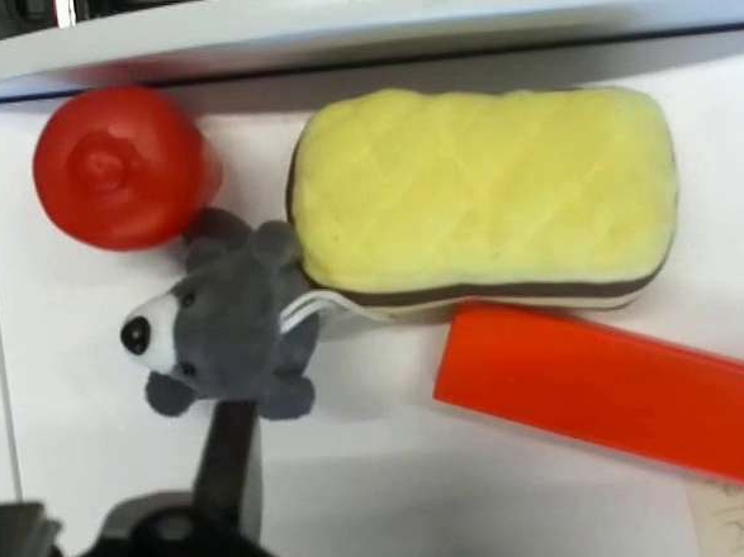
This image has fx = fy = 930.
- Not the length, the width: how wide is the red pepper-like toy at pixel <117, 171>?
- The red pepper-like toy at pixel <117, 171>: about 1.5 in.
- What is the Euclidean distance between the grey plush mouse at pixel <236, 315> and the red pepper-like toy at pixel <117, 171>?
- About 1.6 in.
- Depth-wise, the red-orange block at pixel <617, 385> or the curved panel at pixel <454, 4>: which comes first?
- The curved panel, by the look of it.
